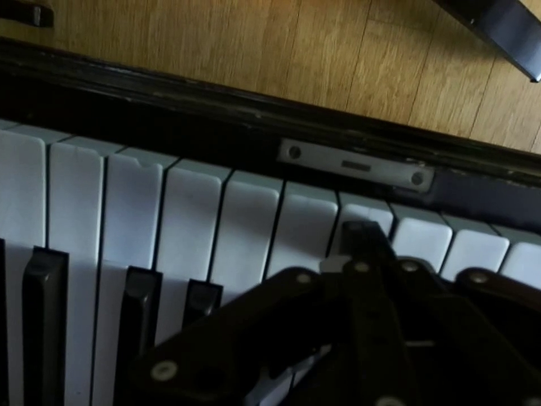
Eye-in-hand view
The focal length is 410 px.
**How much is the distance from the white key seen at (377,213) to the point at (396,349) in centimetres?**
~8.8 centimeters.

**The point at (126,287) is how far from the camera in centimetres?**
~17.5 centimeters.

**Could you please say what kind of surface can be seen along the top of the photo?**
A wooden floor

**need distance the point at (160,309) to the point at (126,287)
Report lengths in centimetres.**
~1.9 centimeters.

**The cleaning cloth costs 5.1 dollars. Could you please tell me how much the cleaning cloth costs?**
The cleaning cloth costs 5.1 dollars.

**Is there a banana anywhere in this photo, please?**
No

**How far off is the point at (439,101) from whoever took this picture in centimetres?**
~84.1 centimeters.

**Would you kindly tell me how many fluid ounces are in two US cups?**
There are 16 US fluid ounces in two US cups.

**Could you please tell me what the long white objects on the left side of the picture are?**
Piano keys

